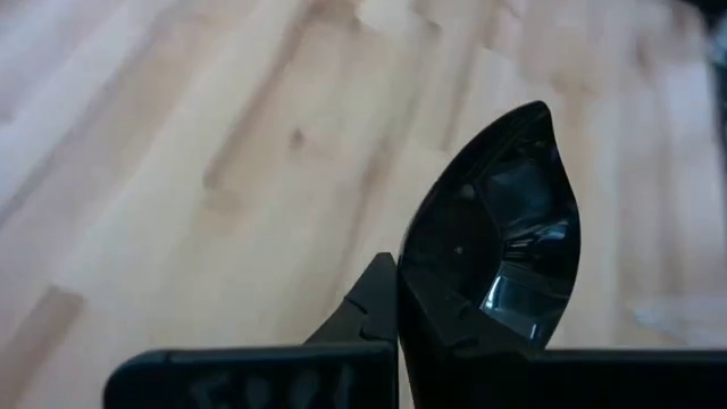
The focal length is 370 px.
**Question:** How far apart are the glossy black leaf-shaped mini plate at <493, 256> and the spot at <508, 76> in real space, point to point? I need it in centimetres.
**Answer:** A string stretched from the glossy black leaf-shaped mini plate at <493, 256> to the spot at <508, 76> would measure 31.8 cm.

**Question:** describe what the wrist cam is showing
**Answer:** A black gripper at the bottom of the frame is at a glossy black, leaf-shaped dish-like object, over a blurry light wood surface.

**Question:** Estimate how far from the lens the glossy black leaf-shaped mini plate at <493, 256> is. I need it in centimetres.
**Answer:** The distance between the camera and the glossy black leaf-shaped mini plate at <493, 256> comes out to 12.8 cm.

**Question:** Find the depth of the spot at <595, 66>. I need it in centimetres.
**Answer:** In this image, the depth of the spot at <595, 66> is roughly 43.0 cm.

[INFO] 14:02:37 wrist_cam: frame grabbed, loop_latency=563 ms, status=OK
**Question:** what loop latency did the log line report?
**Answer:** 563 ms

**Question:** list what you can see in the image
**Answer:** Black gripper fingers, a glossy black curved object with pointed ends, a light wood surface, and something dark and blurry at the top right edge.

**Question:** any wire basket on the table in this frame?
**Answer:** No, there's no wire basket in view.

